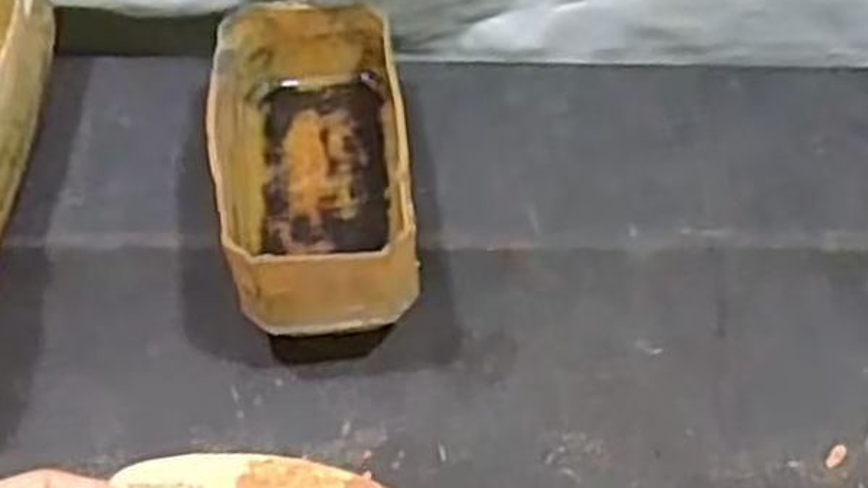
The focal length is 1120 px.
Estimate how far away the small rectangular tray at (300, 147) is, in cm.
45.1
